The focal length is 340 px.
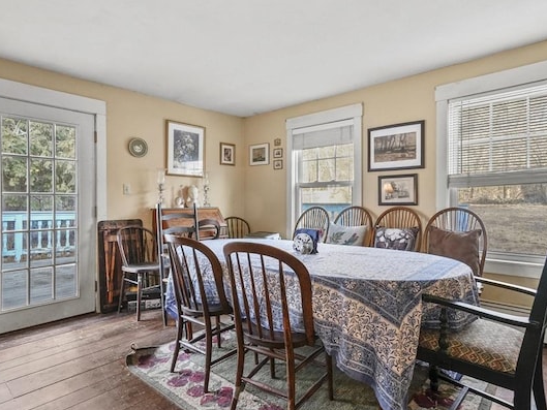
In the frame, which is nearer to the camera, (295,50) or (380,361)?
(380,361)

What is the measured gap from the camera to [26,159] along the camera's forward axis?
3.00m

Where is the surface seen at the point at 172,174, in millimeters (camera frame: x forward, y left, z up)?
(4048, 1223, 375)

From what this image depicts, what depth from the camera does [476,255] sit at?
106 inches

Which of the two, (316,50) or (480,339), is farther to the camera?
(316,50)

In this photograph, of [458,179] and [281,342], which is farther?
[458,179]

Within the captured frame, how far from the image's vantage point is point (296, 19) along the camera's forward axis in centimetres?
228

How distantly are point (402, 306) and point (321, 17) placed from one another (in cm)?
190

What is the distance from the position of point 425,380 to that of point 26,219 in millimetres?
3432

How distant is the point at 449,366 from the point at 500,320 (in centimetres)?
33

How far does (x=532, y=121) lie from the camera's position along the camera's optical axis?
2772mm

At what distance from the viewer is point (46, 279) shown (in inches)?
123

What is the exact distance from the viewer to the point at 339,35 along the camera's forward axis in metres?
2.52

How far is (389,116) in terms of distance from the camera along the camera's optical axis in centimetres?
350

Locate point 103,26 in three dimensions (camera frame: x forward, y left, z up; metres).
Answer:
(2.33, 1.19, 1.25)

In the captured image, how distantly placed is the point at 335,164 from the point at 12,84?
3.26m

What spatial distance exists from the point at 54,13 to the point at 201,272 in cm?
194

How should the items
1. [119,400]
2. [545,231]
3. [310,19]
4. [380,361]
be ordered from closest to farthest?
[380,361] → [119,400] → [310,19] → [545,231]

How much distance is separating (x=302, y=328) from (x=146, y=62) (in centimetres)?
260

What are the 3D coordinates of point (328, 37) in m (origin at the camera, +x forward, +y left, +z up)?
(2.55, -0.41, 1.27)

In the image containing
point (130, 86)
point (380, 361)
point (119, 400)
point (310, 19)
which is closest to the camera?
point (380, 361)

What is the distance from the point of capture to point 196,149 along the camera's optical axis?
431 cm

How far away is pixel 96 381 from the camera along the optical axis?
210 cm
